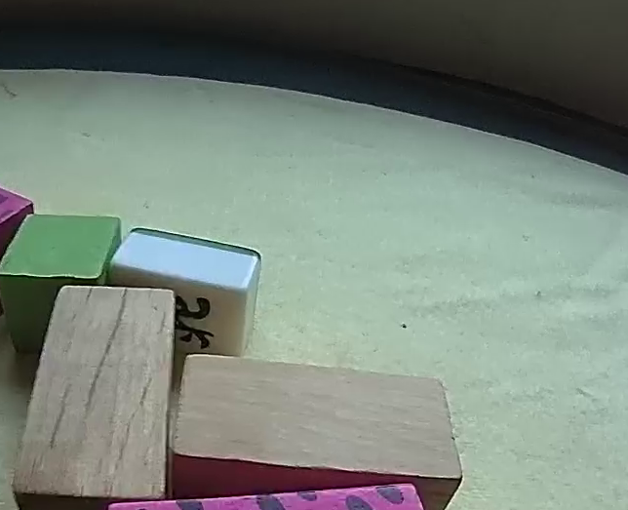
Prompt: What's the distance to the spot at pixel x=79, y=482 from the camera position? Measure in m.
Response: The range from the camera to the spot at pixel x=79, y=482 is 0.10 meters.

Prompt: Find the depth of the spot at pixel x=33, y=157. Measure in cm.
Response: Relative to the camera, the spot at pixel x=33, y=157 sits at a depth of 24 centimeters.

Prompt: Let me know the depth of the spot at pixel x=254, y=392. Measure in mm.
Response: From where the picture was taken, the spot at pixel x=254, y=392 is about 122 millimeters away.

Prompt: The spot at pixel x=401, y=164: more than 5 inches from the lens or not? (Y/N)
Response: Y

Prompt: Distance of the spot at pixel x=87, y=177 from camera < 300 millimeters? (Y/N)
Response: Y

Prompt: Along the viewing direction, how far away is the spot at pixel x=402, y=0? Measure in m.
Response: The z-distance from the camera to the spot at pixel x=402, y=0 is 0.41 meters.

